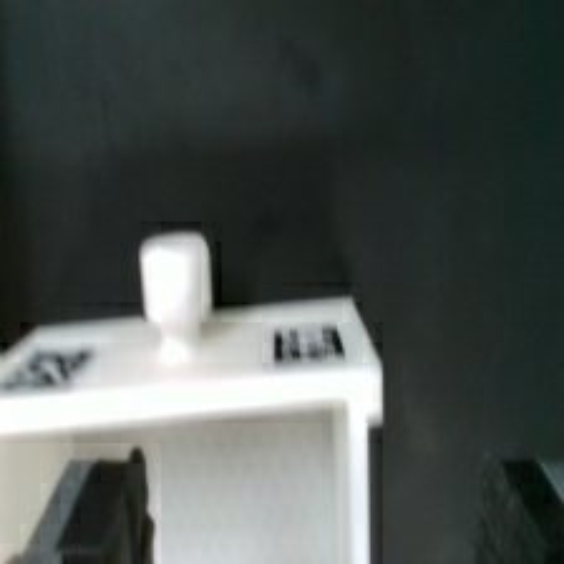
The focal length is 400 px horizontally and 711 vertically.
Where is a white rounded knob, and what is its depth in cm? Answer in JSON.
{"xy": [174, 268], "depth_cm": 10.4}
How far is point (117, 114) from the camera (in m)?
0.133
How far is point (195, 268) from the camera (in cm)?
10.6
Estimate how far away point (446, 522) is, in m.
0.156
